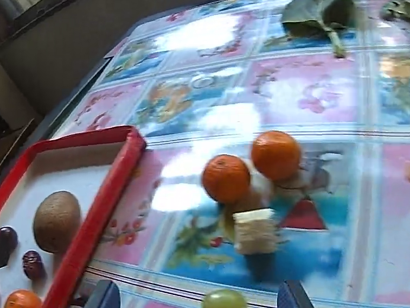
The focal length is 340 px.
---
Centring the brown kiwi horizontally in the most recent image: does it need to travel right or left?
right
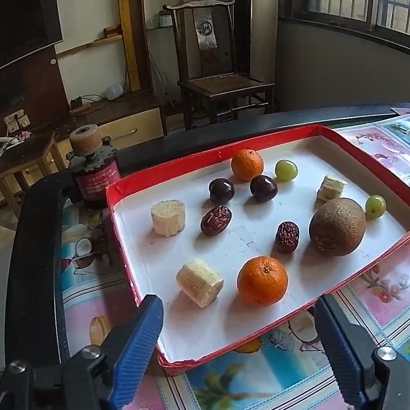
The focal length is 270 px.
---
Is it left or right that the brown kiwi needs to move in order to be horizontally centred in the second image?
left
